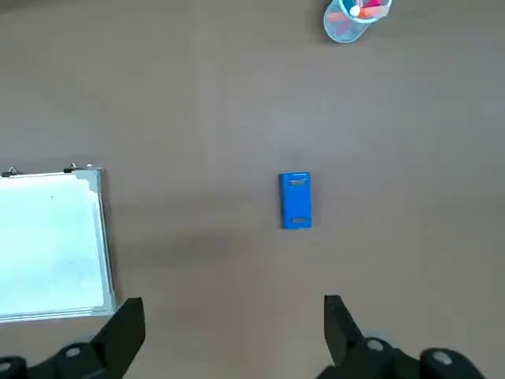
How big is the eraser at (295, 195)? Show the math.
True size ≈ 10.9 cm
Opposite edges: (295, 172), (296, 229)
Size in pixels = sqrt((296 - 295)^2 + (229 - 172)^2) = 57 px
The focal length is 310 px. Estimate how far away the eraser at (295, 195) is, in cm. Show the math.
Depth = focal length * true size / size in pixels = 310 * 10.9 / 57 = 59.3 cm
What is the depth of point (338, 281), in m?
0.630
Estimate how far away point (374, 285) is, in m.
0.633
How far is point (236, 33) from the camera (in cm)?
57.1
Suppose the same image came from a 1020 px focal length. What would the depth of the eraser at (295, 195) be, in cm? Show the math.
Depth = focal length * true size / size in pixels = 1020 * 10.9 / 57 = 195.1 cm
